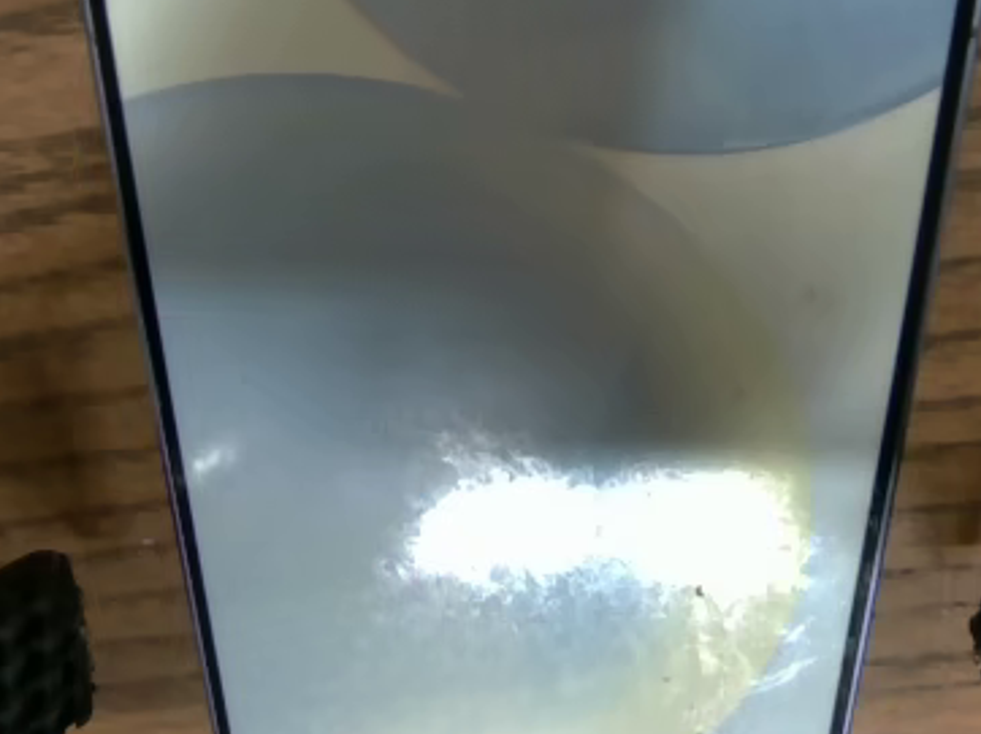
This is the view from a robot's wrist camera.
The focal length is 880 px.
If the jaws kept going straight ahead, would they pass within 2.6 cm of the phone at (535, 112)?
a) No
b) Yes
a) No
Find the depth of the phone at (535, 112).
a) 16.8 cm
b) 1.6 cm
c) 3.5 cm
d) 7.7 cm
d) 7.7 cm
